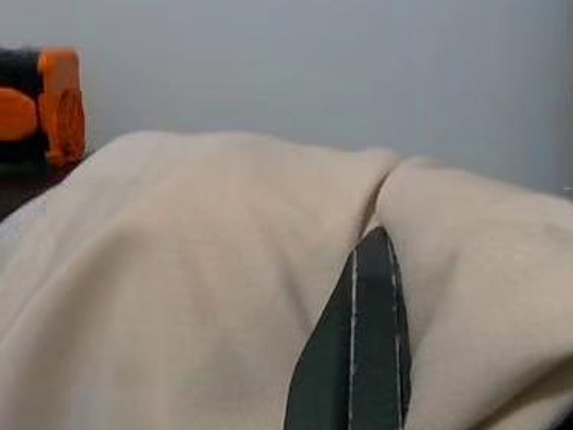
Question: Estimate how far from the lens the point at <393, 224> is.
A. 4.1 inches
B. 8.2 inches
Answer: A

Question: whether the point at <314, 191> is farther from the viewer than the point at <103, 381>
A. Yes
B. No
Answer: A

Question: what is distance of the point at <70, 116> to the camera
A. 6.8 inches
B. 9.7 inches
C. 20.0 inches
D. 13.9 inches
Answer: C

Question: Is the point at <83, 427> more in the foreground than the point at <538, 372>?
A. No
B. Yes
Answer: A

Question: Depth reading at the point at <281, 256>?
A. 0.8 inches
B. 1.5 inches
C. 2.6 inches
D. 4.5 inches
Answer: D

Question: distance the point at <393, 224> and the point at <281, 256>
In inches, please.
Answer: 0.9 inches

